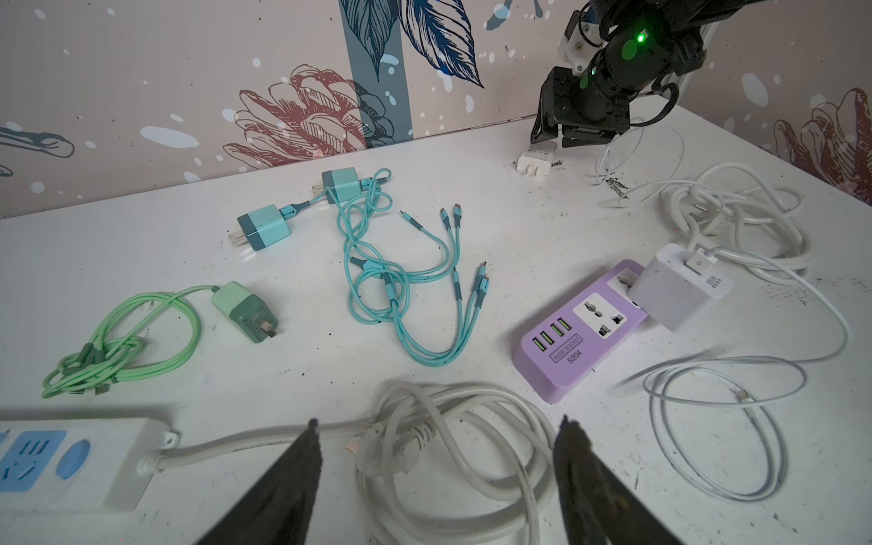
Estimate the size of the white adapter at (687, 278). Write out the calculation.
True span ≈ 6.2 cm
Edge pixels: (653, 318), (707, 256)
Span in the image = sqrt((707 - 653)^2 + (318 - 256)^2) = 82 px
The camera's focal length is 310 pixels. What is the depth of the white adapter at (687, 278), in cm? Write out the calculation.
Distance = focal length * true span / span in the image = 310 * 6.2 / 82 = 23.4 cm
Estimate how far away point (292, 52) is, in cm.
43.6
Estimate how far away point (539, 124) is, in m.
0.437
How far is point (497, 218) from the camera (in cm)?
39.6
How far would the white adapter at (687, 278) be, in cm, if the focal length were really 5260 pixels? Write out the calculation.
Distance = focal length * true span / span in the image = 5260 * 6.2 / 82 = 397.7 cm
